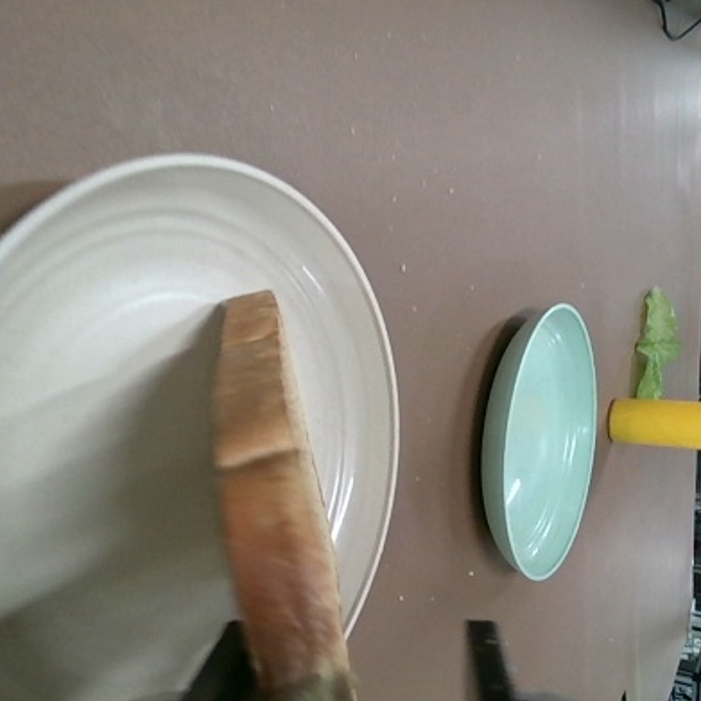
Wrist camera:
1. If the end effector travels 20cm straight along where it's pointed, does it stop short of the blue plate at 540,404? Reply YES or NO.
YES
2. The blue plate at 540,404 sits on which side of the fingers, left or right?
Right!
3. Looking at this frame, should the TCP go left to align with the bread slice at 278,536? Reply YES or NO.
YES
